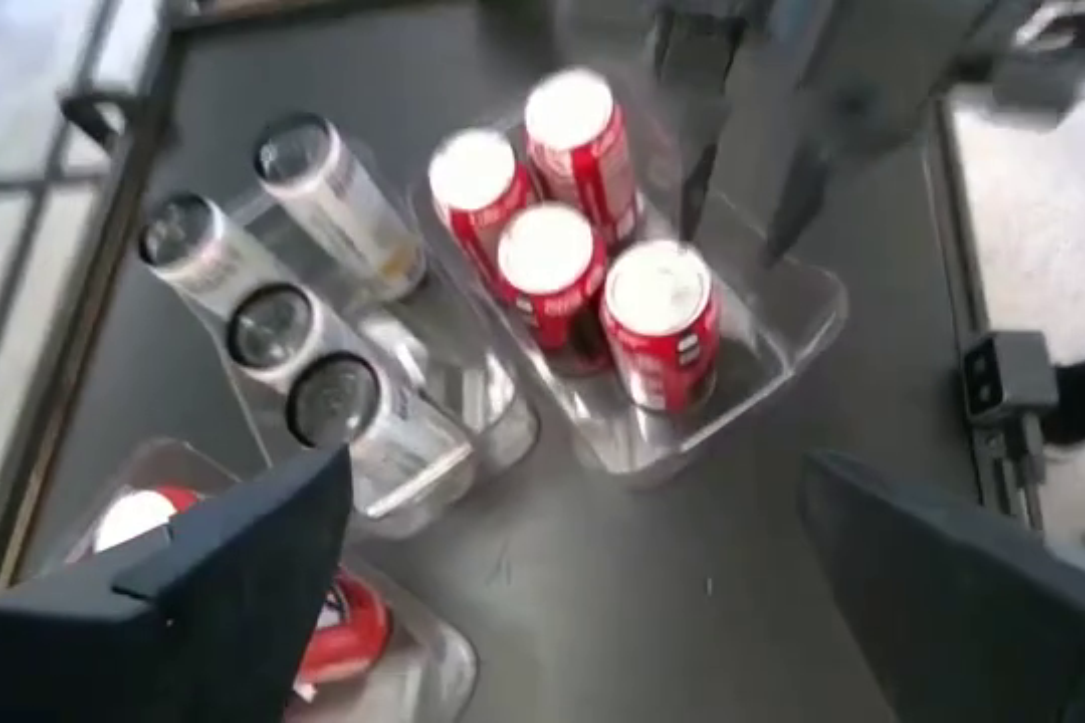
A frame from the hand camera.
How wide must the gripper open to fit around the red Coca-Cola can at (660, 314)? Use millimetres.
I'd put it at 61 mm.

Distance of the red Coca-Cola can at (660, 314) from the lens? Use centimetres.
About 34.1 cm from the camera.

